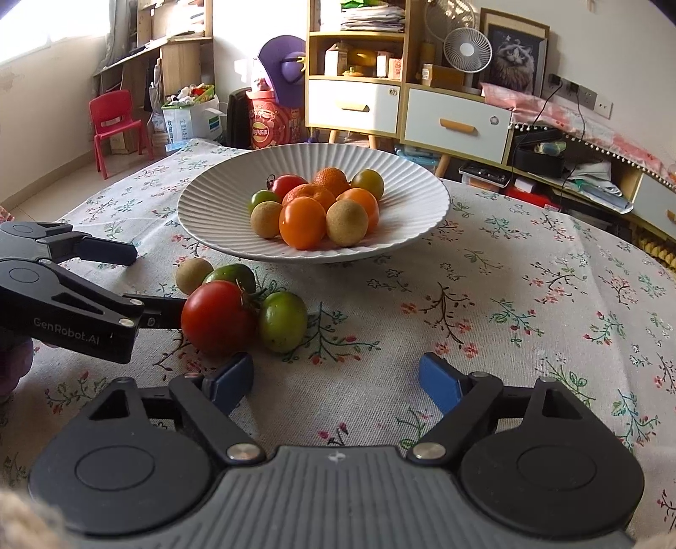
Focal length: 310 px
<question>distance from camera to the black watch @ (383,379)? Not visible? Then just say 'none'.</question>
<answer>none</answer>
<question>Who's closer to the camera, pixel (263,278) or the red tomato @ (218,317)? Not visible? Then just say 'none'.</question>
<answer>the red tomato @ (218,317)</answer>
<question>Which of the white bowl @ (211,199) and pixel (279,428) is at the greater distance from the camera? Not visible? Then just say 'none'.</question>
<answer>the white bowl @ (211,199)</answer>
